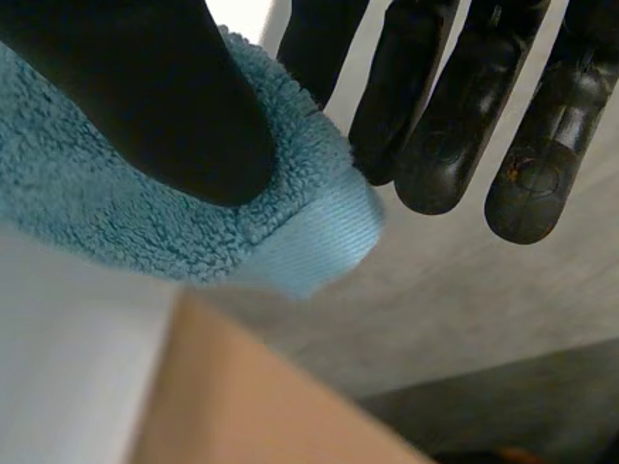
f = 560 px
From where the picture was taken, the spot at pixel (x=298, y=337) is about 111.9 centimeters away.
The camera sees the spot at pixel (x=480, y=272) at a depth of 94.2 centimeters.
The z-distance from the camera to the spot at pixel (x=349, y=365) is 115.9 centimeters.
Along the camera's viewing axis, the spot at pixel (x=605, y=395) is 111.0 centimeters out.
